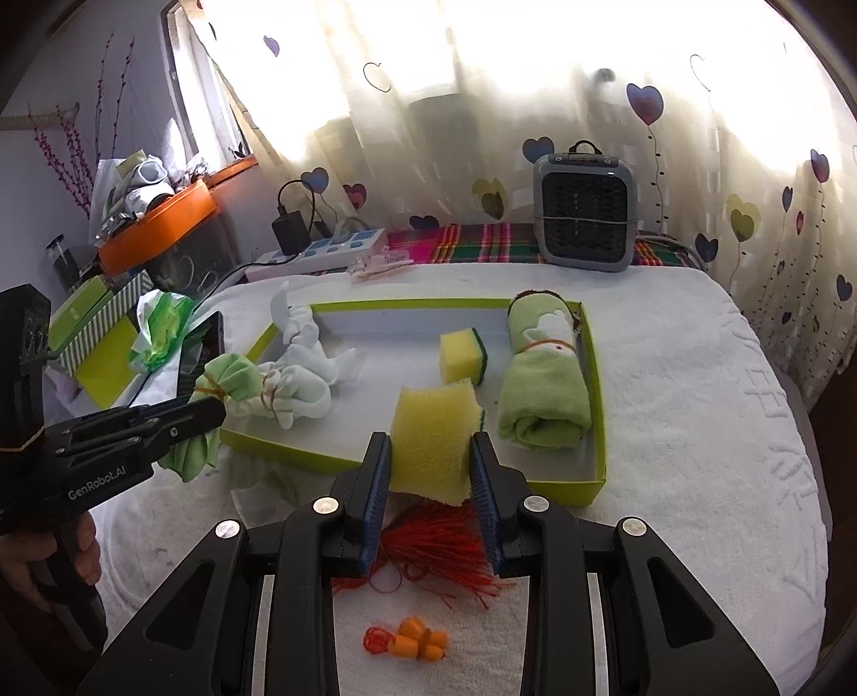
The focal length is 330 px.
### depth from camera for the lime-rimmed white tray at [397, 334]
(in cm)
about 29.2 cm

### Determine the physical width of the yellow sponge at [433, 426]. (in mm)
about 29 mm

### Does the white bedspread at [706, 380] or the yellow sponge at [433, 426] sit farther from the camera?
the white bedspread

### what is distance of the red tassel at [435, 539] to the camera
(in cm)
about 14.3 cm

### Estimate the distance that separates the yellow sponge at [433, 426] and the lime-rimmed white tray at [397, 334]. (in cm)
about 18.6 cm

